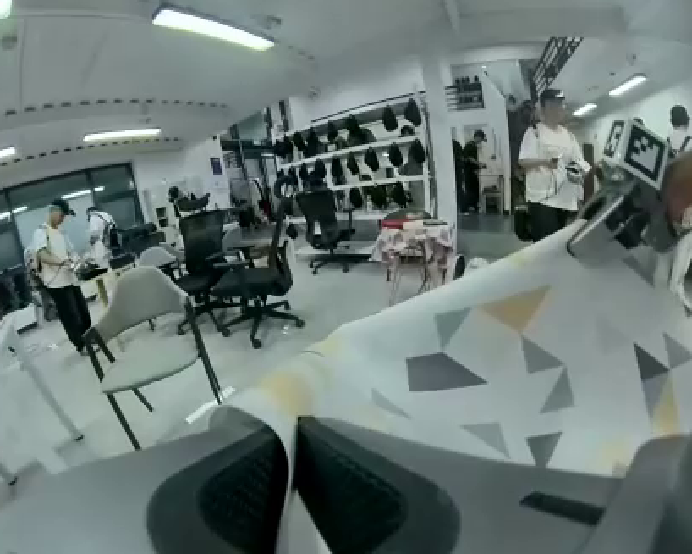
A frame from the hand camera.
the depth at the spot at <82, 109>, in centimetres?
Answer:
188
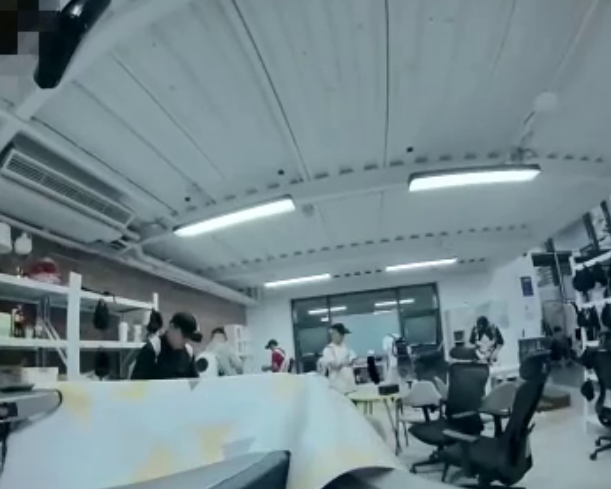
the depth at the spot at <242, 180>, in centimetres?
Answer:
265
